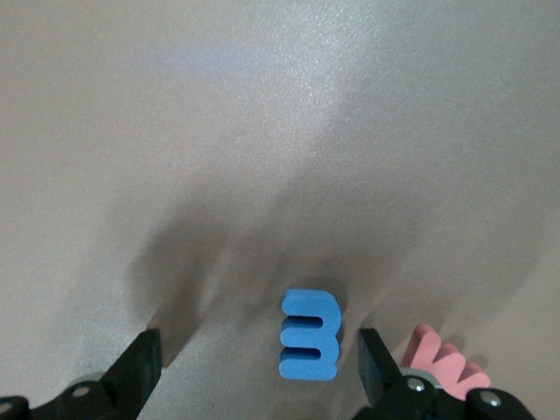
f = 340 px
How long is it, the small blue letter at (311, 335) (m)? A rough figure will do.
Best guess, 0.04 m.
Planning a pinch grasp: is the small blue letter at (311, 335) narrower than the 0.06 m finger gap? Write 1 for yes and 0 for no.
1
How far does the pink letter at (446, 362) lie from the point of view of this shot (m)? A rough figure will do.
The pink letter at (446, 362) sits about 0.14 m away.
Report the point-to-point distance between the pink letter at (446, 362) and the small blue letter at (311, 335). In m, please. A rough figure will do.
Best guess: 0.06 m.
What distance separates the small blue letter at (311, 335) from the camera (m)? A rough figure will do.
The camera is 0.14 m from the small blue letter at (311, 335).
